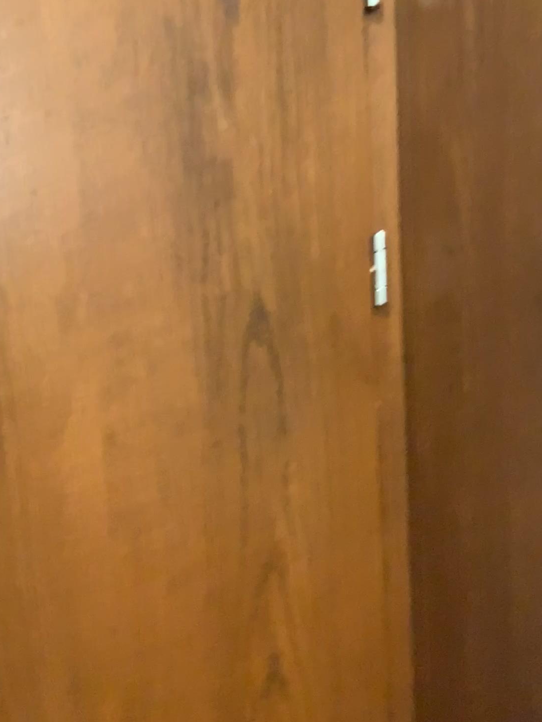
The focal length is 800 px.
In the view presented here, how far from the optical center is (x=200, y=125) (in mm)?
876

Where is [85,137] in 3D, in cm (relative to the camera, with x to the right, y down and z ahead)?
(-19, -23, 83)

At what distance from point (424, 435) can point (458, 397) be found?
0.06m

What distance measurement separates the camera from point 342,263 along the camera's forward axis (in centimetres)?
96

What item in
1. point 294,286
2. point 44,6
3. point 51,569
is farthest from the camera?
point 294,286

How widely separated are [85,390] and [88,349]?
0.04 m

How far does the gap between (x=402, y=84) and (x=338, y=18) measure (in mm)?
106

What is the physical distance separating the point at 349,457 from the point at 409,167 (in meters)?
0.36

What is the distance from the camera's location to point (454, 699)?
3.32 feet

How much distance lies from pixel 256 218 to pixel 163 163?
121 mm

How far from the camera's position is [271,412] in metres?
0.94

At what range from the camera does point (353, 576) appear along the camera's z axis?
1.01m

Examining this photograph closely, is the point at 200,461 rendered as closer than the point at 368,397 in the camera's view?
Yes

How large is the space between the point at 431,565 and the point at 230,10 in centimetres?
69

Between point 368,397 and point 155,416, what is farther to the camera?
point 368,397

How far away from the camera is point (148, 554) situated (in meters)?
0.91

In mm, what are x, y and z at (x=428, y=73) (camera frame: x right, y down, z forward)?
(176, -322, 885)

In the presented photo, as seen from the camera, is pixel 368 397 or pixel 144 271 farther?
pixel 368 397

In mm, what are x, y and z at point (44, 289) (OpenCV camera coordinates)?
(-235, -74, 835)

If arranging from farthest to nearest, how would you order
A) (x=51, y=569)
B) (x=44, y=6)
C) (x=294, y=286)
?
(x=294, y=286)
(x=51, y=569)
(x=44, y=6)

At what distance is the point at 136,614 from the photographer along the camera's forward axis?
0.91m

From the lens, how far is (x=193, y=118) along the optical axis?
2.87 feet

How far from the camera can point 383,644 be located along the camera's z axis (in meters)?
1.04
